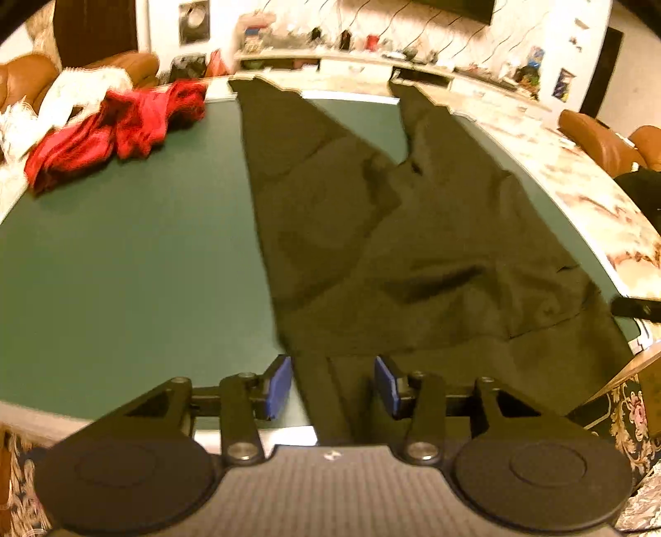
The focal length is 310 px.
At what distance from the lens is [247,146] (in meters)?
0.334

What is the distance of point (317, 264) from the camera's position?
220 mm

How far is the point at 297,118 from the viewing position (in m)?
0.401

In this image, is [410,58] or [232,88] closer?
[232,88]

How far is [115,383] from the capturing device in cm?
15.2

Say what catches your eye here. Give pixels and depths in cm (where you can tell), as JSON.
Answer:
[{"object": "white lace cloth", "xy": [70, 95]}, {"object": "cluttered shelf", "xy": [372, 46], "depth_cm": 165.9}, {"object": "crumpled red garment", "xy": [120, 128], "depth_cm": 30.3}]

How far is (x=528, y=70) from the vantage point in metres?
1.734

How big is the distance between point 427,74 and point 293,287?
2.199m

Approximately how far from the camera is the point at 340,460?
0.056m

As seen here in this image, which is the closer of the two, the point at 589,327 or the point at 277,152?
the point at 589,327

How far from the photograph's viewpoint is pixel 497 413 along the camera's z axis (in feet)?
0.230

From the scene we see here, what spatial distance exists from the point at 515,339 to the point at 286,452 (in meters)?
0.200

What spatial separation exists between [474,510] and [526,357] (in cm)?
18.9

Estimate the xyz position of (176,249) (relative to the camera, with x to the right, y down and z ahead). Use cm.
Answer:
(-12.9, -2.8, 22.8)

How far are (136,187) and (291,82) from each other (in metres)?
0.523

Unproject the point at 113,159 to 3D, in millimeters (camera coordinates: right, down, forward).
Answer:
(-309, -176, 323)

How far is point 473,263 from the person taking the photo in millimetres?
223

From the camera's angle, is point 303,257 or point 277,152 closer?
point 303,257
